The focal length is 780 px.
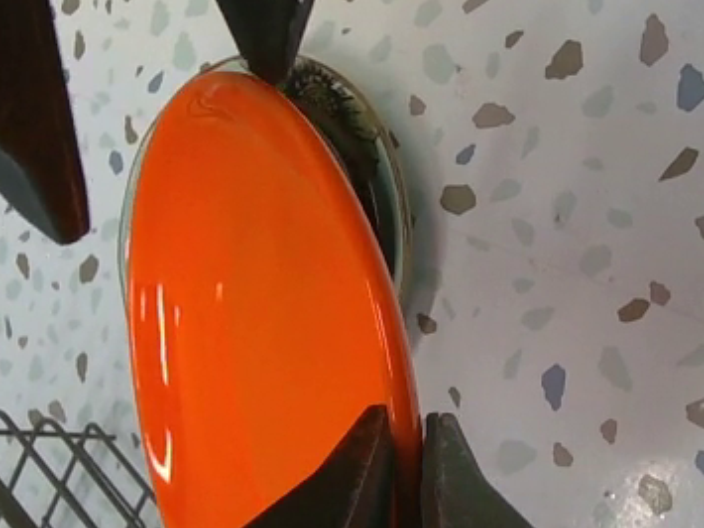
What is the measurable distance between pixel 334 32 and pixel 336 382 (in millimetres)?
284

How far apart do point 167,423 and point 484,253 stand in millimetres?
174

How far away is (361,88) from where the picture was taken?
0.395 meters

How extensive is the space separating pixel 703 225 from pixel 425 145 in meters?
0.136

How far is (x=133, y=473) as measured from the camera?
0.481 m

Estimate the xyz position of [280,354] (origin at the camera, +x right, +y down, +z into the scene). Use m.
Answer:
(-0.016, 0.021, 0.185)

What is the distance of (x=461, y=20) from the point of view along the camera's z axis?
1.192 ft

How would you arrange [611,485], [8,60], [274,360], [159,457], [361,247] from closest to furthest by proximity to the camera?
[8,60] < [361,247] < [274,360] < [159,457] < [611,485]

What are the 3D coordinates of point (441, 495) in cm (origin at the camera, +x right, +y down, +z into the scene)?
(1.1, 2.9, 9.5)

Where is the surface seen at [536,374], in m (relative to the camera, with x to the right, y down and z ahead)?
(0.081, 0.048, 0.331)

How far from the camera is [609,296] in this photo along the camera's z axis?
0.313m

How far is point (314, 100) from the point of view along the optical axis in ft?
1.285

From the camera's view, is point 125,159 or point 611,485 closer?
point 611,485

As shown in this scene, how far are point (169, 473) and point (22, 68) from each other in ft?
0.467

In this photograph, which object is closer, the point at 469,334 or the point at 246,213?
the point at 246,213

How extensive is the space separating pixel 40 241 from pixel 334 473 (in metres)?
0.491

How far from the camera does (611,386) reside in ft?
1.017

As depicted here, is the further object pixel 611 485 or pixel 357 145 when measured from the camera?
pixel 357 145

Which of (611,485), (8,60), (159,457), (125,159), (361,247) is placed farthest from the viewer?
(125,159)

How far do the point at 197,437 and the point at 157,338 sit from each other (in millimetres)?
33

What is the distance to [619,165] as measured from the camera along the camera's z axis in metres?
0.313

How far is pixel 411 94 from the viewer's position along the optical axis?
37.7 cm

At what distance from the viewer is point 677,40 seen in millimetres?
302
